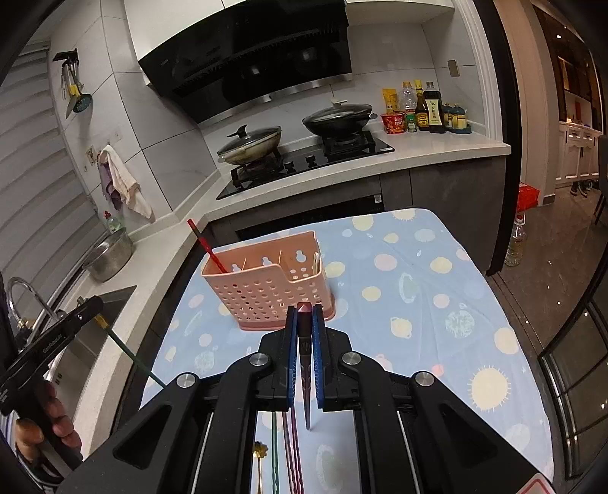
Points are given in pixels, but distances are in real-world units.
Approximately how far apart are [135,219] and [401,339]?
1110 mm

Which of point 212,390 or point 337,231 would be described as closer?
point 212,390

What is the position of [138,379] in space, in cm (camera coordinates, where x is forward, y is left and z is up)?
(37.7, 37.7, -28.0)

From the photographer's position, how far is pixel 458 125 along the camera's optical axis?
0.828 m

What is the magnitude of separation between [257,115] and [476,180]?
1.148 meters

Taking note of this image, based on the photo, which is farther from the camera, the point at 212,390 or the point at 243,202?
the point at 243,202

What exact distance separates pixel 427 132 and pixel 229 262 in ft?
3.625

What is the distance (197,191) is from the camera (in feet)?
3.392

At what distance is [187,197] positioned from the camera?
97.0cm

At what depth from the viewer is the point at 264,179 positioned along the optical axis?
3.051 ft

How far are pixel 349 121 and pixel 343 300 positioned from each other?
74.8 cm

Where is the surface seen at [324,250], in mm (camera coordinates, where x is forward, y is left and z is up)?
(540, -43, 11)

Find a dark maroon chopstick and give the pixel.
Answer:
[305,364]

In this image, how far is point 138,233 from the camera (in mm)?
901

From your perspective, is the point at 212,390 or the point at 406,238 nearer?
the point at 212,390

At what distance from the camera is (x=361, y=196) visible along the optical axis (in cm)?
82.5

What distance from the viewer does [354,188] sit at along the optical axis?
807 mm

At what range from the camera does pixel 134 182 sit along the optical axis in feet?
2.423
